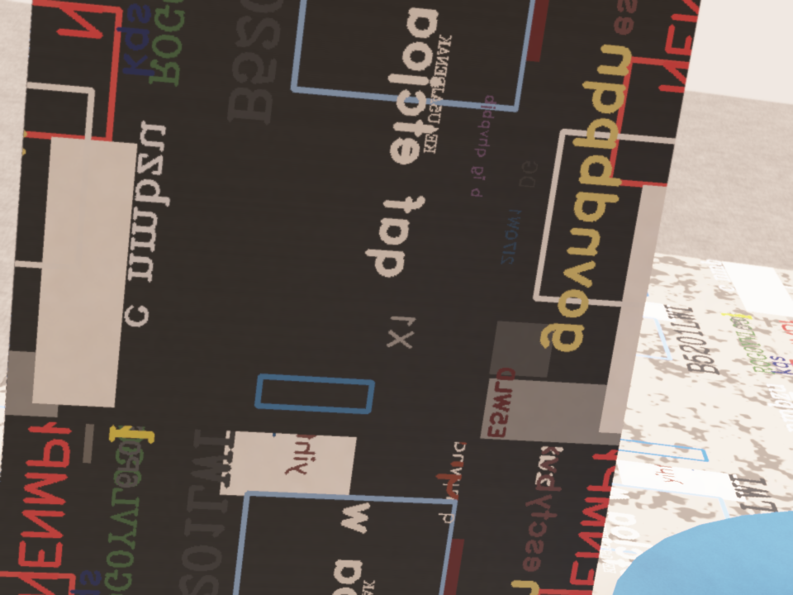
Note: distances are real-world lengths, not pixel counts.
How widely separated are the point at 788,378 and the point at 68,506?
503 mm

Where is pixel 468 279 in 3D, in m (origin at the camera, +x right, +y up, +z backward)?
(0.021, 0.005, -0.534)

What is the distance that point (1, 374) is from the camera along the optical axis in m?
2.550

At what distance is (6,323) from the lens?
2.739 meters

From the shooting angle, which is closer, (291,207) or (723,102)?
(291,207)

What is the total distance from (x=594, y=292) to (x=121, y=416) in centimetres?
14.3

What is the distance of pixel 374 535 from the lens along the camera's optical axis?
0.557m

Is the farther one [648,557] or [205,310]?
[648,557]

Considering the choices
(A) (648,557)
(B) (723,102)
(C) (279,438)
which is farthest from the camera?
(B) (723,102)

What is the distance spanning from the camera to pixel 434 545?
561 mm

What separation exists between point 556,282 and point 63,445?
0.151 metres

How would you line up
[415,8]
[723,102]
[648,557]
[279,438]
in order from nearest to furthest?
1. [415,8]
2. [279,438]
3. [648,557]
4. [723,102]

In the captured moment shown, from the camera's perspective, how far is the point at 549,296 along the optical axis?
54.0 centimetres

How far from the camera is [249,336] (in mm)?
528

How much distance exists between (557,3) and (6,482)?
0.684 ft

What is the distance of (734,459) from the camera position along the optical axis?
829mm

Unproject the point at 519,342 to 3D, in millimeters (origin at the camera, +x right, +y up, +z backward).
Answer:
(36, -13, -543)

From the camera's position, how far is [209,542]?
54.8 cm

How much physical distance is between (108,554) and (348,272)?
0.364 ft

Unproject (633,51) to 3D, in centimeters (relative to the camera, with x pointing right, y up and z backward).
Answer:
(6.7, 7.0, -51.9)

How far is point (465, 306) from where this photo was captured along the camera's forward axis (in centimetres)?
53.6

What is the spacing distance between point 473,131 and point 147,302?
0.104m
